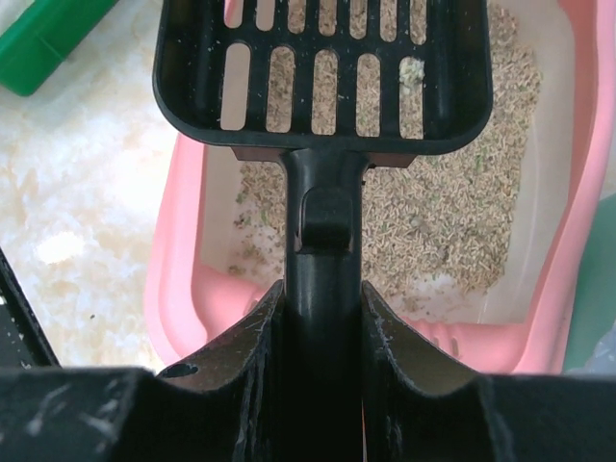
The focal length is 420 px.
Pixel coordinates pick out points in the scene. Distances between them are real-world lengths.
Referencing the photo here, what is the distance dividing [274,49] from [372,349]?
0.093 metres

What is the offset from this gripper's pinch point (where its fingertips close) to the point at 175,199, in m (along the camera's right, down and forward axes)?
(-0.088, -0.041, 0.114)

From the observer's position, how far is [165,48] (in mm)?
118

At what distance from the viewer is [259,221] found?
36.5 centimetres

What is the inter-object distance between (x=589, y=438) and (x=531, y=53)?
0.405 meters

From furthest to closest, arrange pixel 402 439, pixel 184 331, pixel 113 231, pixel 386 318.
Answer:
pixel 113 231 → pixel 184 331 → pixel 386 318 → pixel 402 439

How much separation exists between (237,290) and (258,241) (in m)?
0.100

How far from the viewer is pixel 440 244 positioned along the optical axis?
1.147 ft

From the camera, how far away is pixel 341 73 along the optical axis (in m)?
0.121

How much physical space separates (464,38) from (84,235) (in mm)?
350

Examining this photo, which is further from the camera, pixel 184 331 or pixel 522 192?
pixel 522 192

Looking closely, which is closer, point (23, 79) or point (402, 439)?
point (402, 439)

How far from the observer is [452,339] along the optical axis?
0.258 m

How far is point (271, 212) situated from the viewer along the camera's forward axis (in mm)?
364

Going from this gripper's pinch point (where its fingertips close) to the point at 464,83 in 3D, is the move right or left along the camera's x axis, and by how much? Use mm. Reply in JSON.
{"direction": "right", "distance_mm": 40}

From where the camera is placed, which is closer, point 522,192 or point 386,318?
point 386,318

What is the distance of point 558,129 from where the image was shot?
309 millimetres

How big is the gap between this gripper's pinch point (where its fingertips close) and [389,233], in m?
0.212

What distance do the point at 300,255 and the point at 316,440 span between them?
5.2 centimetres

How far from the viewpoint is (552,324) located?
0.800 feet

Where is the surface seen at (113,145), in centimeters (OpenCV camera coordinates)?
(-17.4, -7.6, 38.6)

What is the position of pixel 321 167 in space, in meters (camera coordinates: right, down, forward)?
(0.004, -0.017, 0.113)

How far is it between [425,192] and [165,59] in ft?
0.913

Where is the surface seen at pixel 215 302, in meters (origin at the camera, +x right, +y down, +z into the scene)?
(-0.056, 0.044, 0.258)

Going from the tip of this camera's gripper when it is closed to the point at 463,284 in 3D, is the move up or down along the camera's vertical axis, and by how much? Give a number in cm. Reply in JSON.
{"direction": "down", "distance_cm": 2.4}

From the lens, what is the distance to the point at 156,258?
0.274m

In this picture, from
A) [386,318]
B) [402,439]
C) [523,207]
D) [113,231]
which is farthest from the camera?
[113,231]
